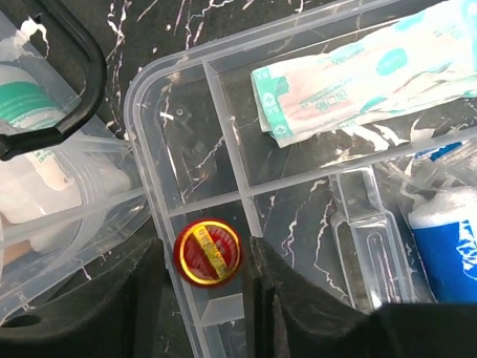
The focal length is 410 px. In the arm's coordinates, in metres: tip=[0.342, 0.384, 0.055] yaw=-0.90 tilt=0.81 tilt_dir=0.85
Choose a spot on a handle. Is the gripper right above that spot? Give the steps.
Handle: pixel (46, 7)
Where the gripper would land: (203, 243)
Error right in the image ≈ -0.034 m
Error up in the image ≈ 0.071 m
Image right, in the arm's axes = (cos(yaw), sin(yaw)) = (cos(-0.90), sin(-0.90)) = (0.622, -0.783)
Image up, in the arm's axes = (-sin(yaw), cos(yaw)) = (0.783, 0.622)
Move = error right × image right + error up × image up = -0.034 × (0.622, -0.783) + 0.071 × (0.783, 0.622) = (0.034, 0.071) m
New position = tip + move = (0.342, 0.384) + (0.034, 0.071) = (0.376, 0.455) m
Length of the move = √(0.034² + 0.071²) = 0.079 m
Lined up (within 0.02 m)? 0.079 ≥ 0.02, so no
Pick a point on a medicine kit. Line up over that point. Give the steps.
Medicine kit: pixel (395, 204)
Where the gripper would land: (203, 243)
Error right in the image ≈ 0.075 m
Error up in the image ≈ 0.012 m
Image right, in the arm's axes = (cos(yaw), sin(yaw)) = (cos(-0.90), sin(-0.90)) = (0.622, -0.783)
Image up, in the arm's axes = (-sin(yaw), cos(yaw)) = (0.783, 0.622)
Move = error right × image right + error up × image up = 0.075 × (0.622, -0.783) + 0.012 × (0.783, 0.622) = (0.056, -0.051) m
New position = tip + move = (0.342, 0.384) + (0.056, -0.051) = (0.398, 0.333) m
Length of the move = √(0.056² + (-0.051)²) = 0.076 m
Lined up to begin with (within 0.02 m)? 0.076 ≥ 0.02, so no
